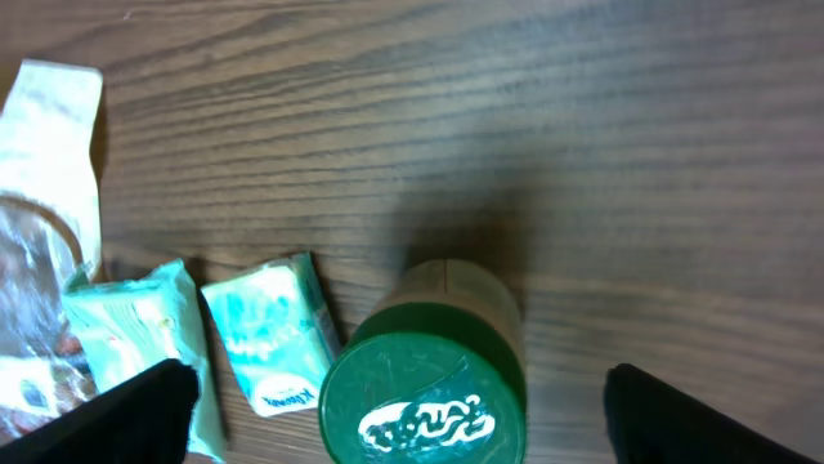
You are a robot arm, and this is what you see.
<question>Going by the picture from the wrist, should the gripper shift up or shift down to point at the green-lidded round jar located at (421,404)?</question>
<answer>Down</answer>
<question>L/R offset to the green-lidded round jar from the tips?</question>
<answer>Right 0.4 centimeters</answer>
<question>Compute the depth of the teal box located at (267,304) in camera coordinates.</question>
<answer>19.6 centimeters</answer>
<question>Is the teal box located at the right of the gripper, in this picture? Reply YES or NO.</question>
<answer>NO</answer>
<question>If we only count the gripper's forward direction, how far is the green-lidded round jar from the fingertips?</question>
<answer>1.9 centimeters</answer>
